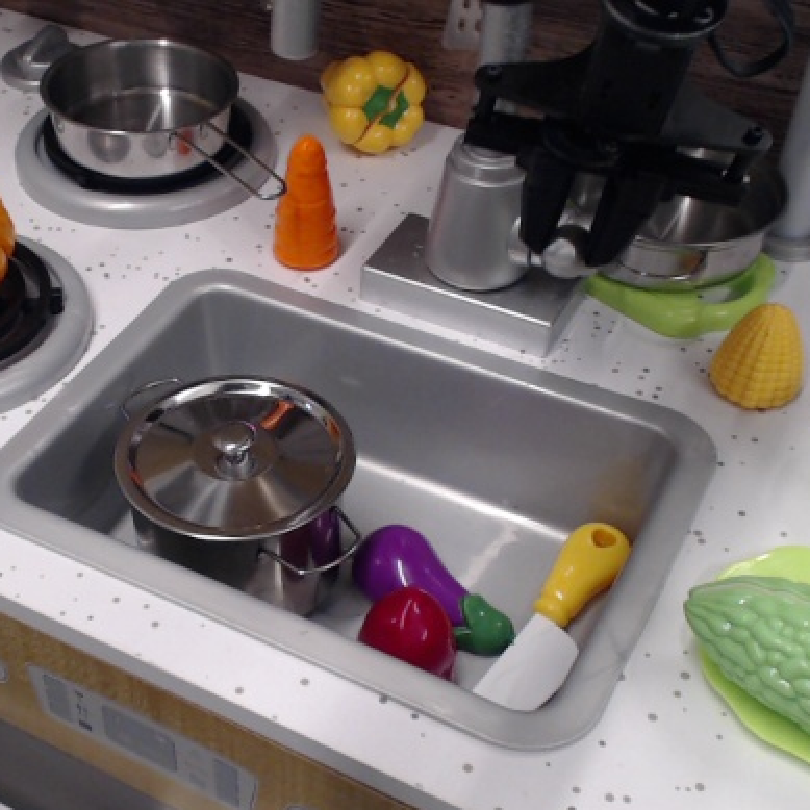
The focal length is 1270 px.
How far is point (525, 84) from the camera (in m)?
0.45
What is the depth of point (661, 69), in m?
0.41
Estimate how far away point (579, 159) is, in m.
0.46
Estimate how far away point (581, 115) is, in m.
0.44
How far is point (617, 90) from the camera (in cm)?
42.4
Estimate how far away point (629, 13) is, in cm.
39.6
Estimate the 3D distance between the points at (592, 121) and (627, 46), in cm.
3.2
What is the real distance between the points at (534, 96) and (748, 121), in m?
0.07
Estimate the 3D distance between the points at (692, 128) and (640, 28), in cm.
5.5
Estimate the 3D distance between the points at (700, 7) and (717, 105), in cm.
5.4
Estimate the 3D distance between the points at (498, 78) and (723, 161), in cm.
8.6
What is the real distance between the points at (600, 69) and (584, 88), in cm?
2.6
